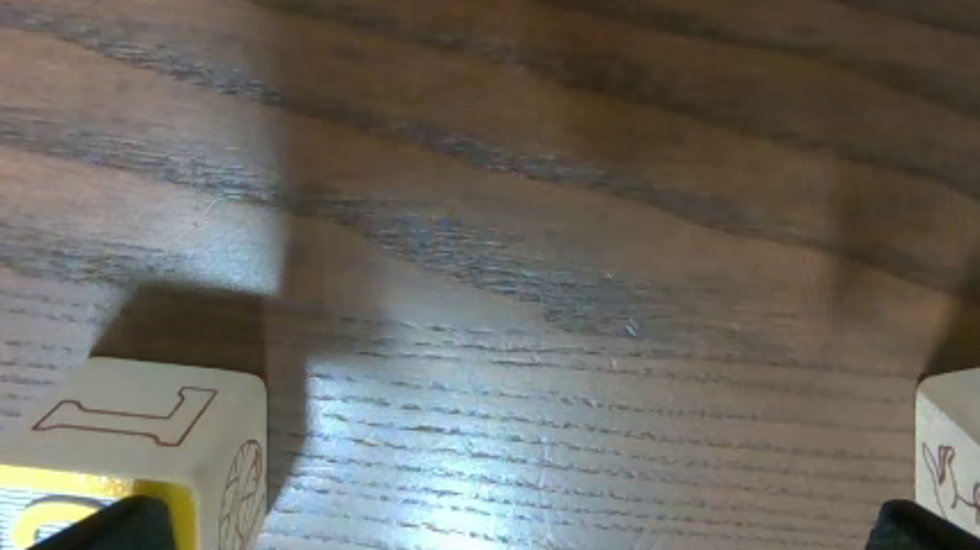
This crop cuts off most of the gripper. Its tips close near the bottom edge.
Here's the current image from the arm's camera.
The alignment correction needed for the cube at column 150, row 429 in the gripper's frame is 2 inches left and 0 inches up.
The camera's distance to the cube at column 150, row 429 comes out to 4 inches.
